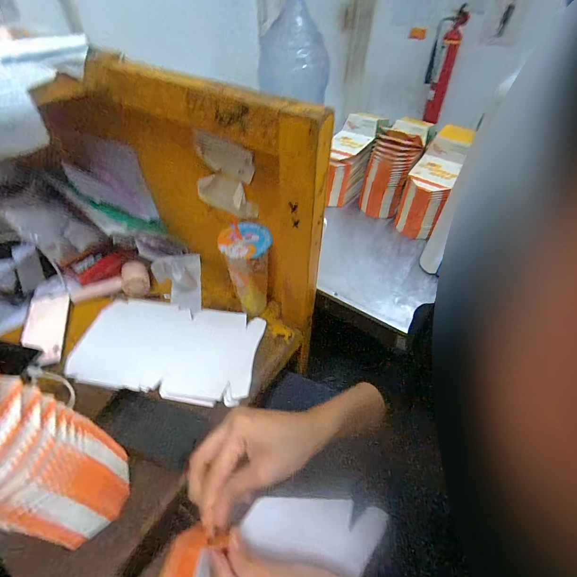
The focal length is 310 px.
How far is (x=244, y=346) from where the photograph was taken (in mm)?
568

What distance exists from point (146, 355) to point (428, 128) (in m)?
0.884

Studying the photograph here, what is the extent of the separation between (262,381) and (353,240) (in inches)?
18.43

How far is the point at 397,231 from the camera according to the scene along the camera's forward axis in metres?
0.849

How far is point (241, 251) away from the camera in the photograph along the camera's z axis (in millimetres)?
489

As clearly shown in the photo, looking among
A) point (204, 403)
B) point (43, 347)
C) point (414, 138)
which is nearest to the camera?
point (204, 403)

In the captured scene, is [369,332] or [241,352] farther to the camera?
[369,332]

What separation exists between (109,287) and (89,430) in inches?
13.57

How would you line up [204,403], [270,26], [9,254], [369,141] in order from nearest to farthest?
[204,403]
[9,254]
[369,141]
[270,26]

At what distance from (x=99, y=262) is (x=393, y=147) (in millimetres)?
730

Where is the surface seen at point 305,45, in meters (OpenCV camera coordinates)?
(0.054, -0.768, 0.973)

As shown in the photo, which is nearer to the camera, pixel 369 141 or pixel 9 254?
pixel 9 254

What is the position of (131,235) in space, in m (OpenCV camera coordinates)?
(-0.304, -0.103, 0.598)

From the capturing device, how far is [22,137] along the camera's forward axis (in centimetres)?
37.8

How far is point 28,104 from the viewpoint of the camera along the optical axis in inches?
14.26

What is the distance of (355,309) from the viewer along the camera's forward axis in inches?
25.94

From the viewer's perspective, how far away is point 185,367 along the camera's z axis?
1.768 ft

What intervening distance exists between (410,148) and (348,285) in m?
0.388

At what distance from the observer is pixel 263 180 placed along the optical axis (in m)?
0.453

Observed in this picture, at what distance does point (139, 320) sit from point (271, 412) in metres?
0.420

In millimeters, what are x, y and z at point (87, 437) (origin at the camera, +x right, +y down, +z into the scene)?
(-235, 175, 360)

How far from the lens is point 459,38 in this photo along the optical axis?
184.7 centimetres

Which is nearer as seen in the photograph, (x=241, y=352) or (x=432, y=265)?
(x=241, y=352)
